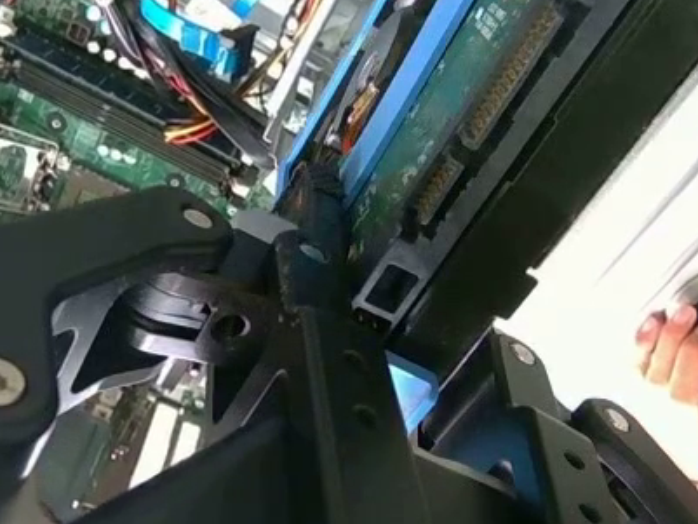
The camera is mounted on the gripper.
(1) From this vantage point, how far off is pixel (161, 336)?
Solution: roughly 10.7cm
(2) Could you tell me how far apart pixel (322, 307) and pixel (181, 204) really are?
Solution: roughly 2.8cm
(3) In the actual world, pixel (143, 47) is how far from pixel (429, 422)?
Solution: roughly 26.2cm
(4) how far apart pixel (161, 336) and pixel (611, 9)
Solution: roughly 8.1cm
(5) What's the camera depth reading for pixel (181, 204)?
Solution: roughly 11.1cm
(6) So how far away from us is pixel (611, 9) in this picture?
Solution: roughly 9.6cm
